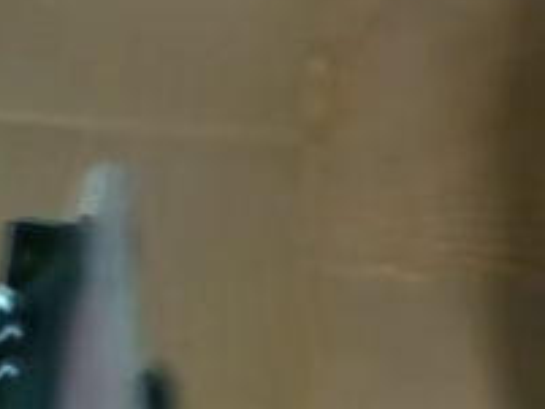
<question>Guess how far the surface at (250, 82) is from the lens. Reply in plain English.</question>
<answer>Its depth is about 82.2 cm.</answer>
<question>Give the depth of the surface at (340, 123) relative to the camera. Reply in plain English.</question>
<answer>Looks like 78.9 cm.</answer>
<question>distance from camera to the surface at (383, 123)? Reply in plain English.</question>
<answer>69.0 cm or so.</answer>
